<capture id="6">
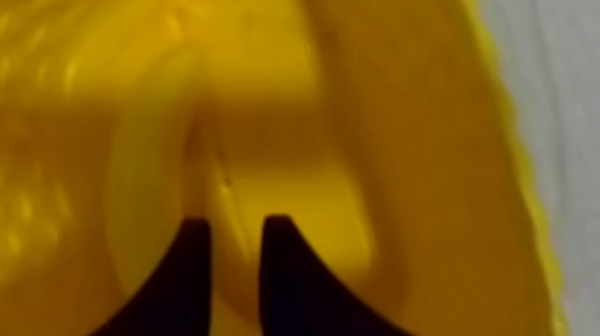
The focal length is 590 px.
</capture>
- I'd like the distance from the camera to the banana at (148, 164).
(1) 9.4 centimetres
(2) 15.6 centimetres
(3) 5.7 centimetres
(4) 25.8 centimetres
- 4
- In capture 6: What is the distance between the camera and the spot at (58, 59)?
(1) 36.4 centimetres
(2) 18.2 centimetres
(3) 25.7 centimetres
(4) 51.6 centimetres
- 3
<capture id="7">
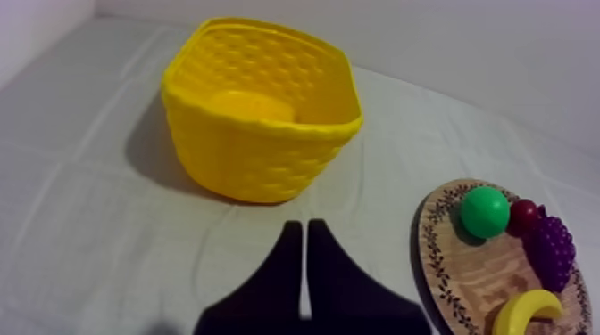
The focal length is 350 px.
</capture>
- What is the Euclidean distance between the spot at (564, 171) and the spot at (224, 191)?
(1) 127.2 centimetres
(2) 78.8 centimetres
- 2
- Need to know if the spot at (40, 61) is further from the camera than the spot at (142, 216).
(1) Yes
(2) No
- 1
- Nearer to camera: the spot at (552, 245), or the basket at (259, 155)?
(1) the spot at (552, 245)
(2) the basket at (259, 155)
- 2
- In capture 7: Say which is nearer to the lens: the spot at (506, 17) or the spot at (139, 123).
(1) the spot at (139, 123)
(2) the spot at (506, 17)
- 1
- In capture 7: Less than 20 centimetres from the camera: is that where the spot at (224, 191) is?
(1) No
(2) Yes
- 1
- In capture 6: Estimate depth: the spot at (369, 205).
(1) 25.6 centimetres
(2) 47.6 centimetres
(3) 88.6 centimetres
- 1
